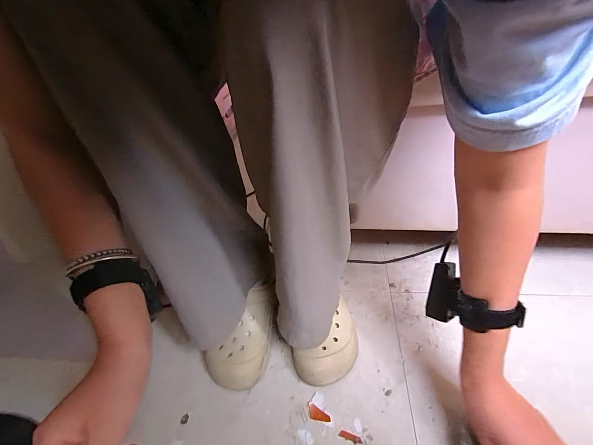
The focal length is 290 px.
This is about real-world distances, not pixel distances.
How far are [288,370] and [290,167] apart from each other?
1.160ft

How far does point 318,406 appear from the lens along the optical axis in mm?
402

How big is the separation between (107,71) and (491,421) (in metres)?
0.48

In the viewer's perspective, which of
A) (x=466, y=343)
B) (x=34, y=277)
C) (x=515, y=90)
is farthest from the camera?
(x=34, y=277)

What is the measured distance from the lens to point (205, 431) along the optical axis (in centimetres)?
40.0

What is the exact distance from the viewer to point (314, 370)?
400mm

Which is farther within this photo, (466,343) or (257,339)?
(257,339)

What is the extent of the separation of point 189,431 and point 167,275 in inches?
9.64

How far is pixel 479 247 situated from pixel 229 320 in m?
0.31

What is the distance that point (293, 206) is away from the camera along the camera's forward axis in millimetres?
243

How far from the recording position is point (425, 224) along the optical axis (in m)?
0.49

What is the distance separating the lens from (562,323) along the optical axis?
0.46 meters

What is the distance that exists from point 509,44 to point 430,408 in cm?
41.9

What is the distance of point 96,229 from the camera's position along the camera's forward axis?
283 millimetres

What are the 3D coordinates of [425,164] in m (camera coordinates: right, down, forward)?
(0.204, -0.091, 0.459)

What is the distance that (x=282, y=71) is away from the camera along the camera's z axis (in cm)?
17.0

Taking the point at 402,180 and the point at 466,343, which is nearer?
the point at 466,343

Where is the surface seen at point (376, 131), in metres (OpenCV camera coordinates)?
(0.064, -0.073, 0.233)

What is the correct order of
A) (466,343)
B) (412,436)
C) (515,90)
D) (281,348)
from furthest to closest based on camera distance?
(281,348)
(412,436)
(466,343)
(515,90)

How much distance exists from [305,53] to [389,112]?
9.8cm

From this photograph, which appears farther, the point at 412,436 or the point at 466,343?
the point at 412,436

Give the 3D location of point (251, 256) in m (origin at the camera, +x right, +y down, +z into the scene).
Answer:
(-0.070, 0.053, 0.447)

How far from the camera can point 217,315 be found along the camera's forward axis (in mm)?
374
